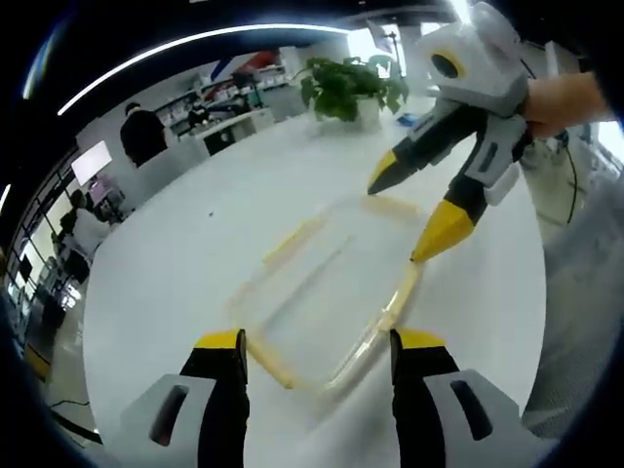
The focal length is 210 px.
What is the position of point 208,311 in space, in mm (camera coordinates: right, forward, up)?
(-139, 222, -97)

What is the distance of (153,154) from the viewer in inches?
60.28

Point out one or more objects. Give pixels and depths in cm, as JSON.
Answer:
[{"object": "table", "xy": [185, 273], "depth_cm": 28.3}, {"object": "container", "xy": [327, 292], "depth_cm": 21.2}]

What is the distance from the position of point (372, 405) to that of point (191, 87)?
5.333 metres

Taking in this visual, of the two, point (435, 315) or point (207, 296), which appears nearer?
point (435, 315)

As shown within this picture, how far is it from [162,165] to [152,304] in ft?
2.569

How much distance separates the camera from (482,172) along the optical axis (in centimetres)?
9.6

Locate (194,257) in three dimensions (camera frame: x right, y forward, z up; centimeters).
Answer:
(-21.1, 30.7, -4.0)

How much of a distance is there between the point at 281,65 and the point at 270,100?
2044 mm

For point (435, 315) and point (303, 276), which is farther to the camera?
point (303, 276)

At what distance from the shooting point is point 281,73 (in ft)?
13.137

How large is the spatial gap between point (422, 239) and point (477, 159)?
6.9cm

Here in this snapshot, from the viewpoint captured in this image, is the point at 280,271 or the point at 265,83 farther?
the point at 265,83

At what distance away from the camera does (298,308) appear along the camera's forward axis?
206 mm

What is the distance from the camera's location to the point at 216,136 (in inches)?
120.26

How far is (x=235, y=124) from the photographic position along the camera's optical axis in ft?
9.464

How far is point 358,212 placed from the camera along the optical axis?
304 mm

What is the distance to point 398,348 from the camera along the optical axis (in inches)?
3.08
